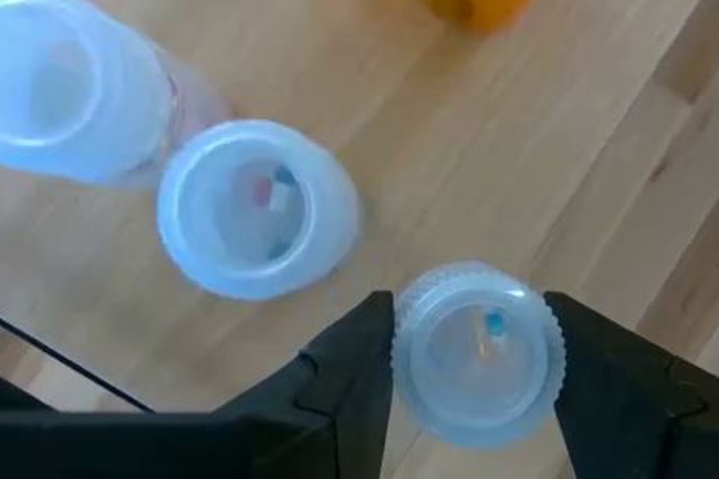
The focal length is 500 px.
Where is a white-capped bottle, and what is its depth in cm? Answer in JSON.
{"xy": [68, 101], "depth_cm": 8.7}
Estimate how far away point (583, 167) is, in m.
0.157
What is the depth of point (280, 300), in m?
0.149
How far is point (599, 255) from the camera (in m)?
0.309
